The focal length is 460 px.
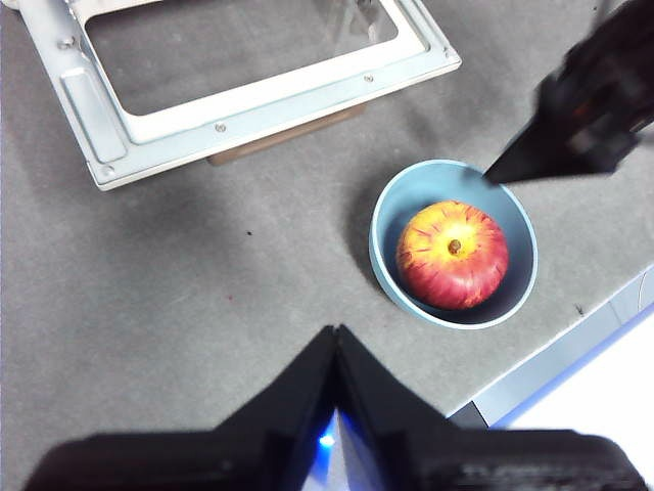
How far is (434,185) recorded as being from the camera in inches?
13.85

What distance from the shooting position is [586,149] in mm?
274

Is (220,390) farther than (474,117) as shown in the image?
No

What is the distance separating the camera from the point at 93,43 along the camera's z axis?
0.365m

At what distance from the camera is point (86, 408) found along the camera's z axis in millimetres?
281

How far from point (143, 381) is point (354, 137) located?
0.242 m

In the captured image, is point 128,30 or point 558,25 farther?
point 558,25

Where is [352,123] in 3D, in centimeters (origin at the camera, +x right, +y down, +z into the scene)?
(1.5, -10.4, 39.3)

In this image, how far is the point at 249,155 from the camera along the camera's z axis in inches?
14.26

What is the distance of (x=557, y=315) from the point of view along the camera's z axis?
37.4cm

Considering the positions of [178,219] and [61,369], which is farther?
[178,219]

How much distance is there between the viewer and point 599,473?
0.168ft

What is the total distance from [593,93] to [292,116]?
0.612 ft

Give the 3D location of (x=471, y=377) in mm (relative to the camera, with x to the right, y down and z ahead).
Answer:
(100, 97, 341)

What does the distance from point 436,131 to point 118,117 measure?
0.254 meters

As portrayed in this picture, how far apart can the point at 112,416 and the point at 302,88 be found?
251 millimetres

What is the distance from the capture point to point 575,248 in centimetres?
40.0

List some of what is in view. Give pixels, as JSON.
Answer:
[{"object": "blue bowl", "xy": [386, 219]}]
